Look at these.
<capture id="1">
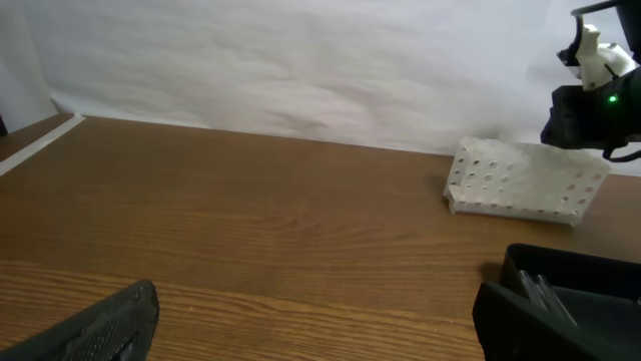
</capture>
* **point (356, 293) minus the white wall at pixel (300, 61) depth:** -251 mm
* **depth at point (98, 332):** 74 mm
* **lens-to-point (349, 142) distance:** 640 mm
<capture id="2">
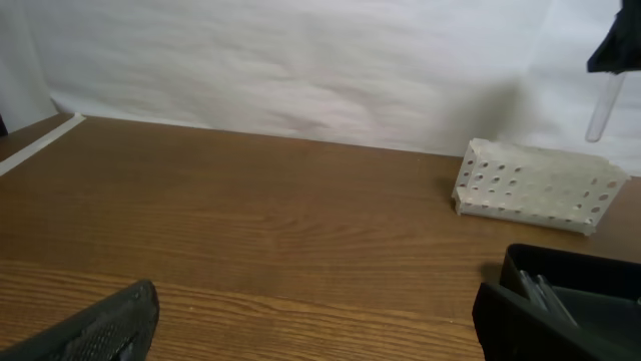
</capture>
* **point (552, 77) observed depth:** 543 mm
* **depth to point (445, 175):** 555 mm
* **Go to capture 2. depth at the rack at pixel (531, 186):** 437 mm
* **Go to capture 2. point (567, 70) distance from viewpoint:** 536 mm
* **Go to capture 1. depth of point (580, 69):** 360 mm
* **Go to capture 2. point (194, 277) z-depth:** 325 mm
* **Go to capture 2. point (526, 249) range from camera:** 334 mm
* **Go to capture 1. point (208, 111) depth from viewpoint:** 639 mm
